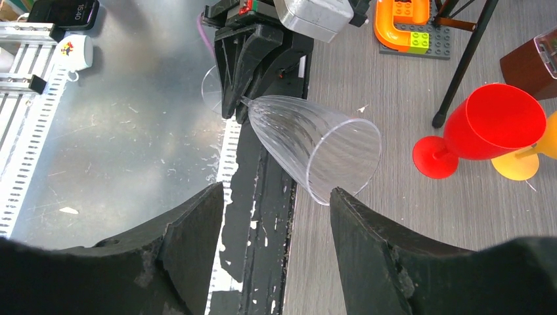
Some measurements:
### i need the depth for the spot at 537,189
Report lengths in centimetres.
45.2 centimetres

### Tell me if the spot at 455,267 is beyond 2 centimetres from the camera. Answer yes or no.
Yes

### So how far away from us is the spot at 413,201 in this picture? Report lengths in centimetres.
45.8 centimetres

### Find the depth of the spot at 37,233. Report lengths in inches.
18.7 inches

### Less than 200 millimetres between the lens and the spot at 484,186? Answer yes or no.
No

